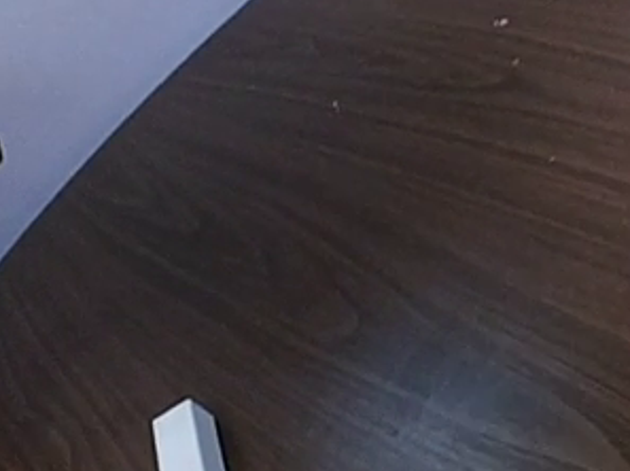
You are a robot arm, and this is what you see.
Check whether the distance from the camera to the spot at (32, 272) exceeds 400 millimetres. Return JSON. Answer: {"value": true}
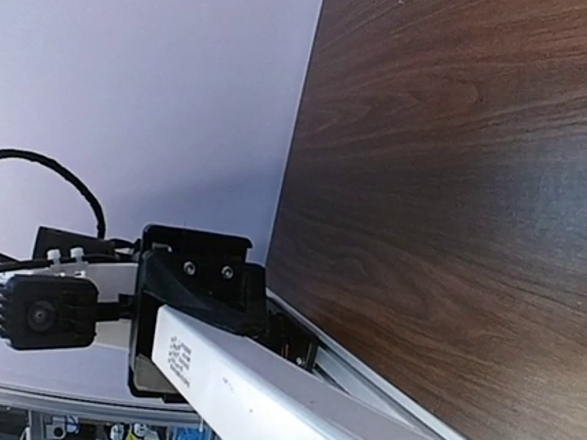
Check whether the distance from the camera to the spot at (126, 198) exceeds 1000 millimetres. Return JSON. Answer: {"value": false}
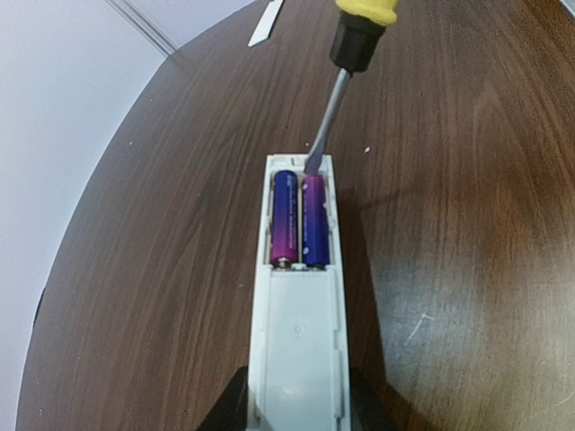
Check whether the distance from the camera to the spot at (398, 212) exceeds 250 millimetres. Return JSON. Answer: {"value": false}
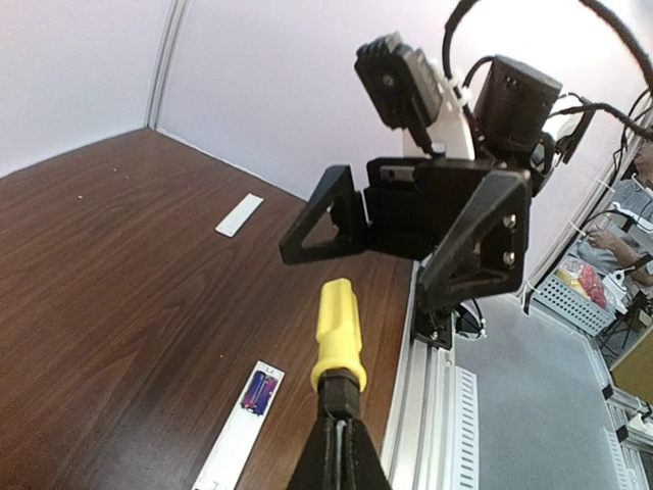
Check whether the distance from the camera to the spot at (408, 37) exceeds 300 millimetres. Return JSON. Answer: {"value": true}
